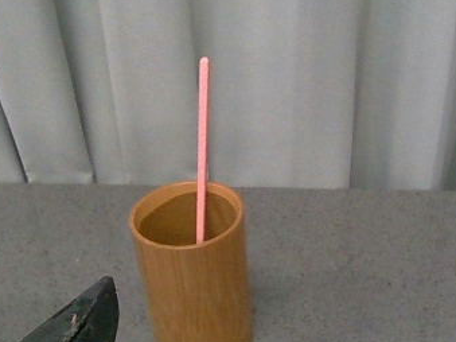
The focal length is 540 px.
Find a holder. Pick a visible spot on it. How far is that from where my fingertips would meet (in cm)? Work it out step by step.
Where the fingertips would meet: at (324, 291), depth ≈ 10.0 cm
Holder: at (195, 287), depth ≈ 36.9 cm
Forward = object depth - fingertip depth = 36.9 - 10.0 = 26.9 cm
Right of the fingertips ≈ -6.8 cm
Down from the fingertips ≈ 5.8 cm
Total distance = √(forward² + right² + down²) = √(26.9² + (-6.8)² + 5.8²) = 28.3 cm
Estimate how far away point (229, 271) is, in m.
0.379
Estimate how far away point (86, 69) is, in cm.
60.4
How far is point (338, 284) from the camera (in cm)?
50.7
